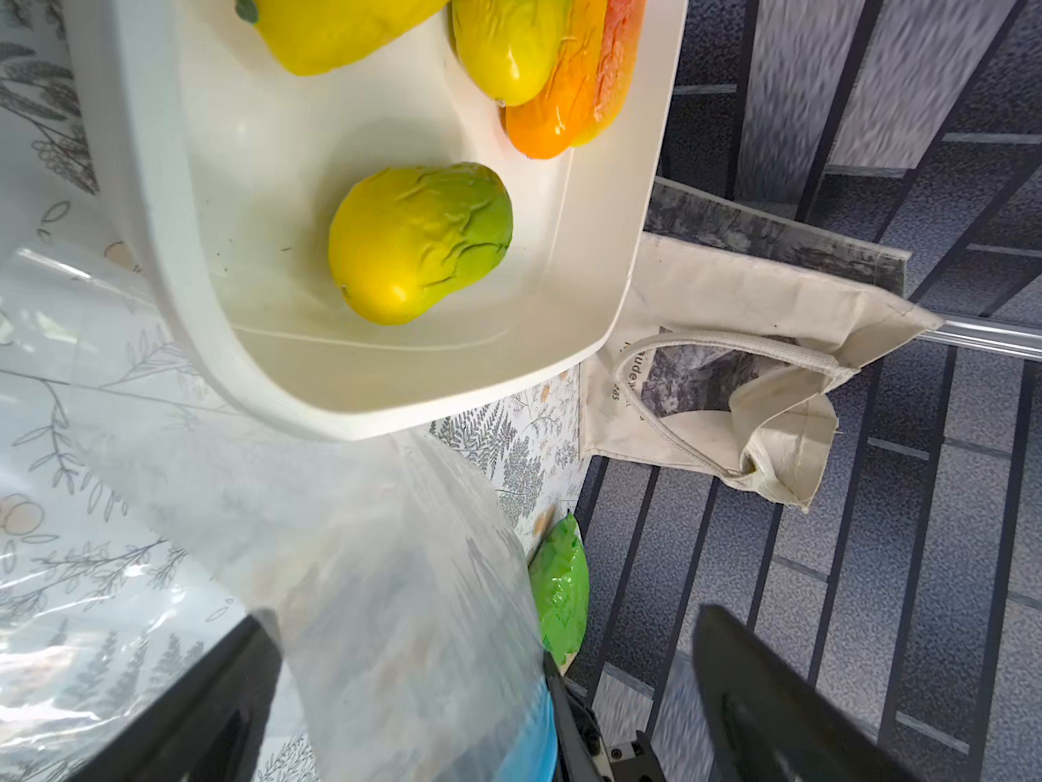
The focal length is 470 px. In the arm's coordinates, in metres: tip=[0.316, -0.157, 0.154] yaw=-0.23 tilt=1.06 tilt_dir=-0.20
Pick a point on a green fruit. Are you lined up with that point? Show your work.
Green fruit: at (425, 223)
Going straight down, the gripper lands at: (127, 436)
Gap right in the image ≈ 0.097 m
Gap up in the image ≈ 0.056 m
Image right, in the arm's axes = (cos(yaw), sin(yaw)) = (cos(-0.23), sin(-0.23)) = (0.974, -0.228)
Image up, in the arm's axes = (-sin(yaw), cos(yaw)) = (0.228, 0.974)
Move = gap right × image right + gap up × image up = 0.097 × (0.974, -0.228) + 0.056 × (0.228, 0.974) = (0.107, 0.032) m
Target = tip + move = (0.316, -0.157) + (0.107, 0.032) = (0.423, -0.125) m
Distance to move = √(0.107² + 0.032²) = 0.112 m
Lined up (within 0.02 m)? 0.112 ≥ 0.02, so no
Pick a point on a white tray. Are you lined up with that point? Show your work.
White tray: at (232, 149)
Going straight down, the gripper lands at: (127, 436)
Gap right in the image ≈ 0.054 m
Gap up in the image ≈ 0.081 m
Image right, in the arm's axes = (cos(yaw), sin(yaw)) = (cos(-0.23), sin(-0.23)) = (0.974, -0.228)
Image up, in the arm's axes = (-sin(yaw), cos(yaw)) = (0.228, 0.974)
Move = gap right × image right + gap up × image up = 0.054 × (0.974, -0.228) + 0.081 × (0.228, 0.974) = (0.071, 0.067) m
Target = tip + move = (0.316, -0.157) + (0.071, 0.067) = (0.387, -0.090) m
Distance to move = √(0.071² + 0.067²) = 0.098 m
Lined up (within 0.02 m)? 0.098 ≥ 0.02, so no
